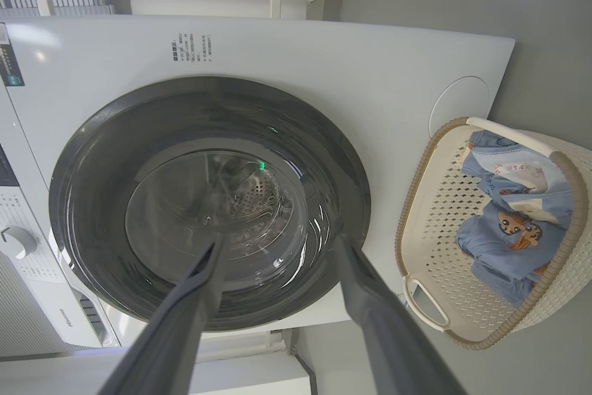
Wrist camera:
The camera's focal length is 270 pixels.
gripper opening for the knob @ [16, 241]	5.1 cm
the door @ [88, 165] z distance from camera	31.5 cm
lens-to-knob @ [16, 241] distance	38.5 cm
